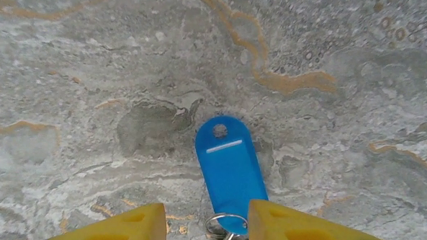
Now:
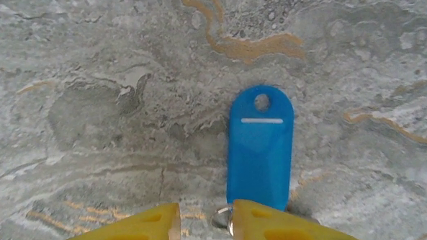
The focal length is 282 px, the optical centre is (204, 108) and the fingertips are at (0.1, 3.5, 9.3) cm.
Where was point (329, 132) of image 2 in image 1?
[354, 159]
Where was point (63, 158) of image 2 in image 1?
[125, 163]
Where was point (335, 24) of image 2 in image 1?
[365, 65]
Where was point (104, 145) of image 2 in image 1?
[158, 155]
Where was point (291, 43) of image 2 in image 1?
[325, 80]
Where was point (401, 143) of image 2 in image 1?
[423, 174]
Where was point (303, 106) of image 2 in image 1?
[332, 134]
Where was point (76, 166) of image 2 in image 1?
[135, 170]
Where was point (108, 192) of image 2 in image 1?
[158, 195]
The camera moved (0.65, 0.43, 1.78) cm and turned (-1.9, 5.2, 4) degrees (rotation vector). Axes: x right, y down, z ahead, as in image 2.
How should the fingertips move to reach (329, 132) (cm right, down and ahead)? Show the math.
Same point in image 1: (354, 159)
Lens distortion: small
With the camera's turn undone = (354, 159) rotated by (1.9, -5.2, -4) degrees = (325, 138)
Parallax in y = 138 − 132 = 6 px, too small to triangulate
Estimated depth ≈ 10.3 cm
Right of the camera = (x − centre x) × depth ÷ focal length = (329 − 204) × 10.3 ÷ 282 = 4.6 cm
Down from the camera = (y − centre y) × depth ÷ focal length = (132 − 108) × 10.3 ÷ 282 = 0.9 cm
From the fingertips = (right, down, depth) − fingertips = (4.6, 0.9, 10.3) − (0.1, 3.5, 9.3) = (4.5, -2.6, 1.0) cm
Would closing now pinch that exact spot? no
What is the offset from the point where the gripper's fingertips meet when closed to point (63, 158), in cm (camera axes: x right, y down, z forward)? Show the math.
Same point in image 1: (125, 163)
Lens distortion: small
With the camera's turn undone = (125, 163) rotated by (1.9, -5.2, -4) degrees = (101, 161)
Parallax in x = 101 − 63 = 38 px
Pixels from centre = 101 − 204 = -103 px
Depth = (focal length × move right − pixels from centre × move ahead) ÷ parallax = (282 × 0.65 − (-103) × 1.78) ÷ 38 = (183.3 − (-183.34)) ÷ 38 = 366.64 ÷ 38 = 9.6 cm
Right of the camera = (x − centre x) × depth ÷ focal length = (63 − 204) × 9.6 ÷ 282 = -4.8 cm
Down from the camera = (y − centre y) × depth ÷ focal length = (158 − 108) × 9.6 ÷ 282 = 1.7 cm
From the fingertips = (right, down, depth) − fingertips = (-4.8, 1.7, 9.6) − (0.1, 3.5, 9.3) = (-4.9, -1.8, 0.3) cm
Would closing now pinch that exact spot? maybe
